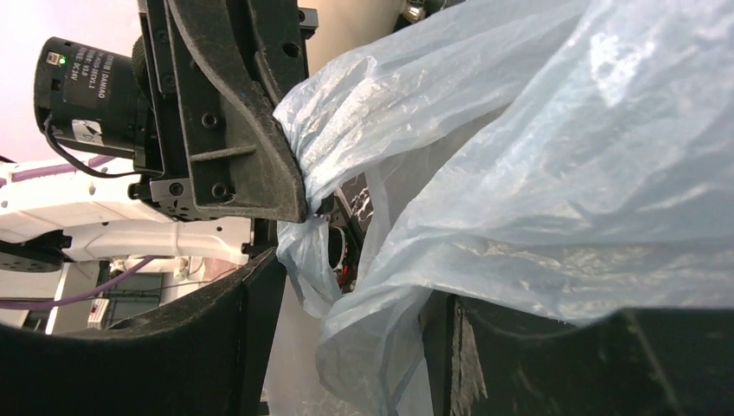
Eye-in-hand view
Find the distance between the spot at pixel x=537, y=227 and the camera. No need to be exact. Answer: It's about 9 centimetres away.
Find the distance between the spot at pixel x=435, y=97 and the camera. No need to be exact. Answer: It's about 9 centimetres away.
Find the distance between the spot at pixel x=214, y=319 and the camera. No need to be exact. Answer: It's about 8 centimetres away.
Find the distance between the spot at pixel x=370, y=86 and the camera. No need to be exact. Answer: It's about 10 centimetres away.
Find the distance between the spot at pixel x=554, y=217 and the camera. No need to be exact. Answer: It's about 9 centimetres away.
Find the distance between the spot at pixel x=600, y=280 and the camera. No need to be exact. Answer: It's about 9 centimetres away.
